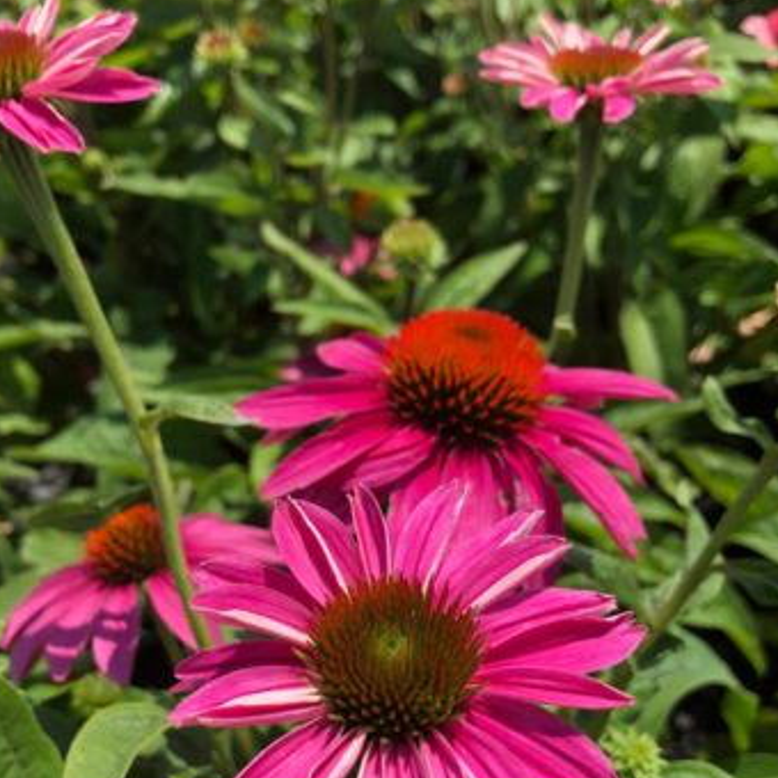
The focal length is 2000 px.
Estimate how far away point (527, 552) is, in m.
0.390
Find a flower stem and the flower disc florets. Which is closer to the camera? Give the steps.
Flower stem: pixel (106, 355), depth ≈ 42.3 cm
Flower disc florets: pixel (392, 657), depth ≈ 37.7 cm
Comparison: 37.7 < 42.3
Closer: flower disc florets
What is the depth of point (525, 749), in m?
0.371
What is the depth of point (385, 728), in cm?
37.9
